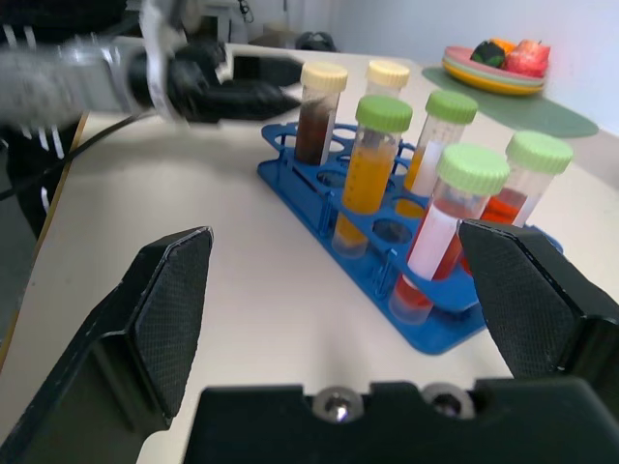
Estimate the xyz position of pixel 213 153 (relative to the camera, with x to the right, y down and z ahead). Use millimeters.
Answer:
(-94, -80, 392)

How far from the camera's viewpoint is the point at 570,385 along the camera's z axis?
4.7cm

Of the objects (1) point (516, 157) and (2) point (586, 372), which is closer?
(2) point (586, 372)

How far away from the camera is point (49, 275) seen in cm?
24.8

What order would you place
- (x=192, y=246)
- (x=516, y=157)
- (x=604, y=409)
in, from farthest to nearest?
(x=516, y=157) → (x=192, y=246) → (x=604, y=409)

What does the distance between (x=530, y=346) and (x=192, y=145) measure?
381 mm

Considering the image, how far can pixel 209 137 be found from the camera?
41.5 cm

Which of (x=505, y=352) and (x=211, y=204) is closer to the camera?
(x=505, y=352)

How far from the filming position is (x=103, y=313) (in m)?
0.064

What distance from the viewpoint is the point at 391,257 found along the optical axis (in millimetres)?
233

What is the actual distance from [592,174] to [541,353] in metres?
0.532

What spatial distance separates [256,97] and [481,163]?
0.163 metres

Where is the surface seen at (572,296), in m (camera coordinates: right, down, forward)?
(0.045, 0.011, 0.064)

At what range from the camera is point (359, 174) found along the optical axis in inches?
10.01

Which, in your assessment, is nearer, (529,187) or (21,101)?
(529,187)

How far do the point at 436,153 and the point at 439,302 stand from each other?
0.394ft

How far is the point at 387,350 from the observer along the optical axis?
23.4 centimetres

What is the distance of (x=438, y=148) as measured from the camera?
27.8 cm

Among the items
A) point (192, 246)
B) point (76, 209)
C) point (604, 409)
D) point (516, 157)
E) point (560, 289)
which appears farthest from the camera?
point (76, 209)

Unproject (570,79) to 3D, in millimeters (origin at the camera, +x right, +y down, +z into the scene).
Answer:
(476, -272, 682)

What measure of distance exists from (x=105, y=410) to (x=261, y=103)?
248 mm

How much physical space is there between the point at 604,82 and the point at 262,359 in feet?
2.425

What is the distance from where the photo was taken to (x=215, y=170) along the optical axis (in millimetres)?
368
